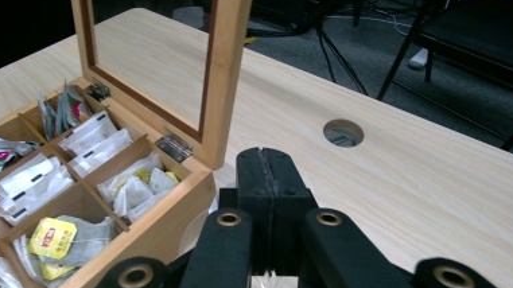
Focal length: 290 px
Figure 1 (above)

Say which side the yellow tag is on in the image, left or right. left
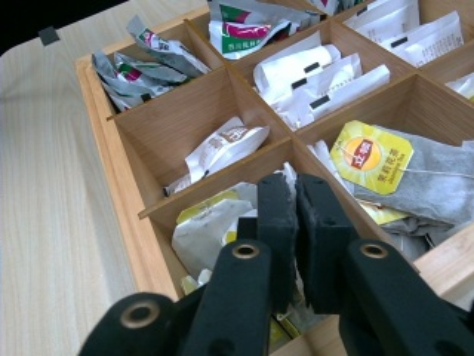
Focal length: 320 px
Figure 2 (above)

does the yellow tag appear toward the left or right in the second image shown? right
